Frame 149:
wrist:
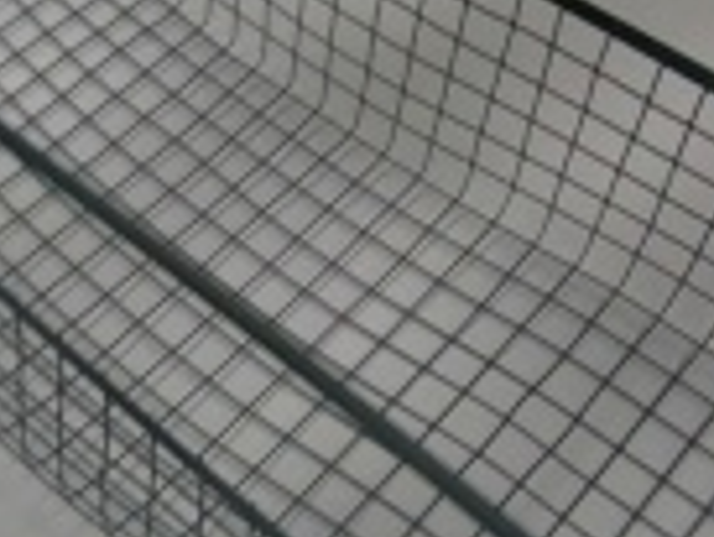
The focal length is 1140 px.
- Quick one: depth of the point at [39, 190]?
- 0.335 metres
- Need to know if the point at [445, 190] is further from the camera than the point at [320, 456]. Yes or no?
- Yes
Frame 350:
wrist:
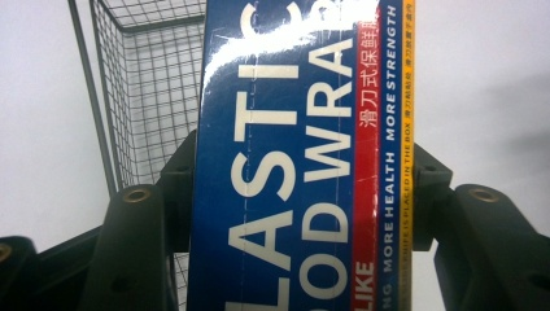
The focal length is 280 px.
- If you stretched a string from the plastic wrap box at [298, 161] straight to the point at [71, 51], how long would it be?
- 0.311 metres
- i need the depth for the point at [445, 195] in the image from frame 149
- 0.343 metres
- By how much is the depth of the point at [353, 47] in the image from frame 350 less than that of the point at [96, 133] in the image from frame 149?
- 0.276 metres
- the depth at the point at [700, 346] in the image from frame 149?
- 0.321 metres
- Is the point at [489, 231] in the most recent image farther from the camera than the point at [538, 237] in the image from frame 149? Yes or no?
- No
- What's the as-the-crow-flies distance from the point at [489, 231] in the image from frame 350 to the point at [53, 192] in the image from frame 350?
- 0.311 metres
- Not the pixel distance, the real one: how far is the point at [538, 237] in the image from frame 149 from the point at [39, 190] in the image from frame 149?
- 0.149 metres
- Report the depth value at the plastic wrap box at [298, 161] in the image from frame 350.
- 0.071 metres
